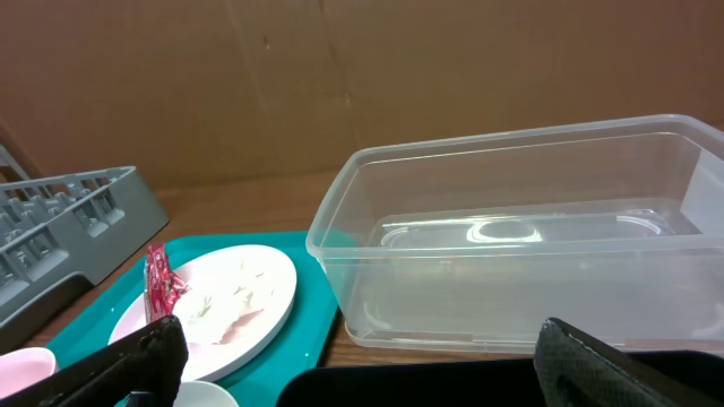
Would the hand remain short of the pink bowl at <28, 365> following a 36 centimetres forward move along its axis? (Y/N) N
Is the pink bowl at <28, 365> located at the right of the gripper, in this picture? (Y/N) N
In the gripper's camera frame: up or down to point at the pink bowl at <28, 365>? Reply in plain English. To line up on the pink bowl at <28, 365>, the camera view shows the gripper should go down.
